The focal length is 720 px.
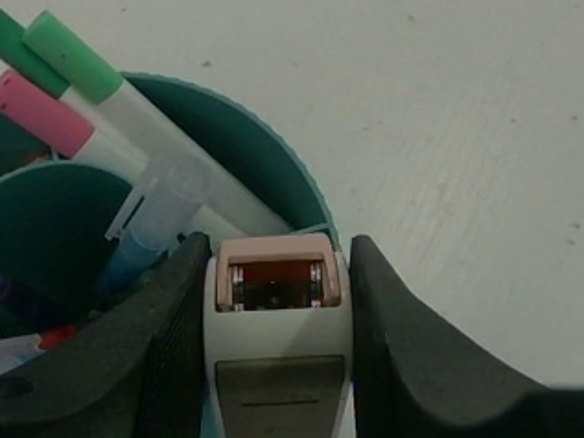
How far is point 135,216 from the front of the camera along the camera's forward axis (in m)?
0.171

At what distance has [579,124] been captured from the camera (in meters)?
0.320

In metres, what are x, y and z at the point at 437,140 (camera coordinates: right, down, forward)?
(0.066, -0.036, 0.322)

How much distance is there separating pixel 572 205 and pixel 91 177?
0.207 m

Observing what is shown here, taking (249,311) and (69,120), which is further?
(69,120)

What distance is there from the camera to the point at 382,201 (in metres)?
0.312

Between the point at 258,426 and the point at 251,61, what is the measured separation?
227mm

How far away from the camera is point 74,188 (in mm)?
200

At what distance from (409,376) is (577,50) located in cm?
29.8

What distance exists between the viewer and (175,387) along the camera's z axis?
106 millimetres

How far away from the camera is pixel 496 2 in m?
0.347

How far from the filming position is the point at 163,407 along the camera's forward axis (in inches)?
3.86

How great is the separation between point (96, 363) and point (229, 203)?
146 mm

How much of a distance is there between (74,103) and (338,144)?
0.135 meters

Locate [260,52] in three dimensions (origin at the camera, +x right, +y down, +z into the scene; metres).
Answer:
(-0.015, -0.081, 0.344)

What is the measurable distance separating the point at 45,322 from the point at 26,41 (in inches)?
3.23

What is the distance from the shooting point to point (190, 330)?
117mm

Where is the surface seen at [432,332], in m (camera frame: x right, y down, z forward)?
(0.019, 0.015, 0.097)

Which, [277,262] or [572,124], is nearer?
[277,262]

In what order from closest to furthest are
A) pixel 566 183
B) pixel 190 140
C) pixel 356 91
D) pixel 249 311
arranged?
pixel 249 311 → pixel 190 140 → pixel 566 183 → pixel 356 91

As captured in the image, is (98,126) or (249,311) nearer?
(249,311)

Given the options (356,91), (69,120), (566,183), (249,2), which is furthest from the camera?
(249,2)

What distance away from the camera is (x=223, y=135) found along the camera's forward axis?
9.42 inches
